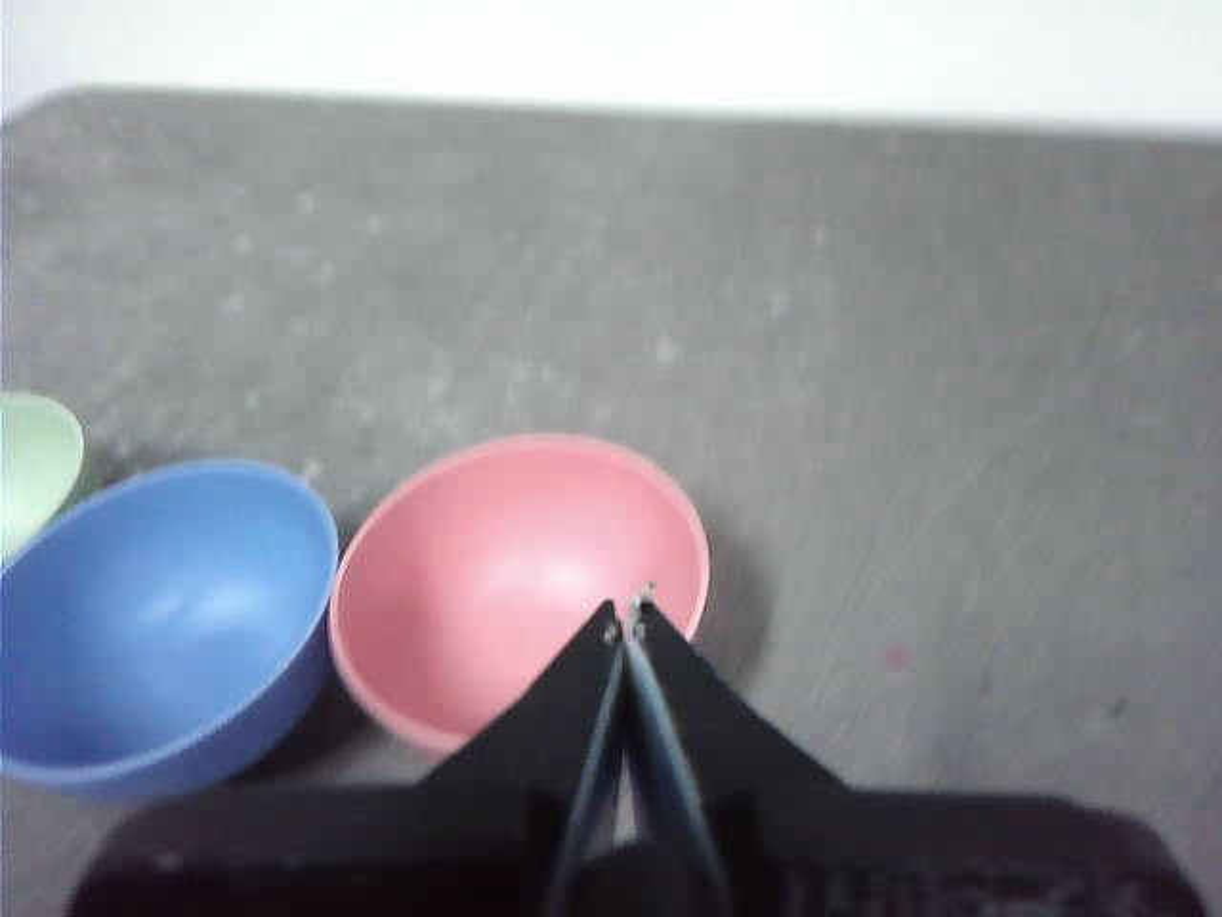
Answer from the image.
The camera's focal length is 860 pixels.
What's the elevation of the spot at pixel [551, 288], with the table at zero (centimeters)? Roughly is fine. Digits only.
0
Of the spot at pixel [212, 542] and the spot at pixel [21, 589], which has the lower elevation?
spot at pixel [212, 542]
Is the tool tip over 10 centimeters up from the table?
Yes
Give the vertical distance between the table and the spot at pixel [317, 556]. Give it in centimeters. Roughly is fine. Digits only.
4
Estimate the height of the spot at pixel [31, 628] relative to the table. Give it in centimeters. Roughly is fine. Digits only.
6
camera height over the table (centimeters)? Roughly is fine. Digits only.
34
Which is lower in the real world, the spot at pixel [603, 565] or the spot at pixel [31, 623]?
spot at pixel [603, 565]
